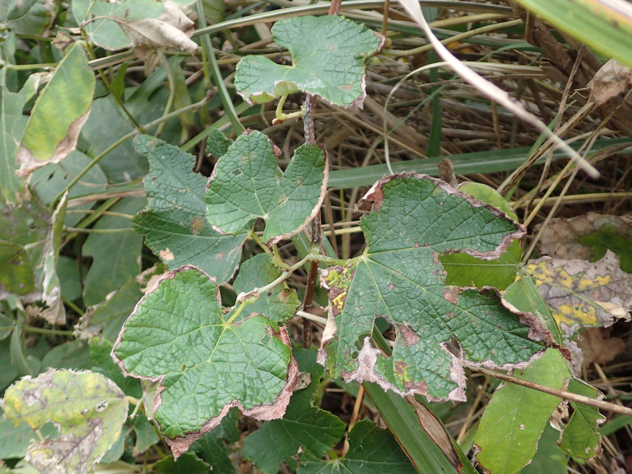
Let's figure out how wide the dead leaf @ (599, 346) is. [m]
0.026 m
Give the depth of the dead leaf @ (599, 346) relative to the camera. [m]
0.320 m
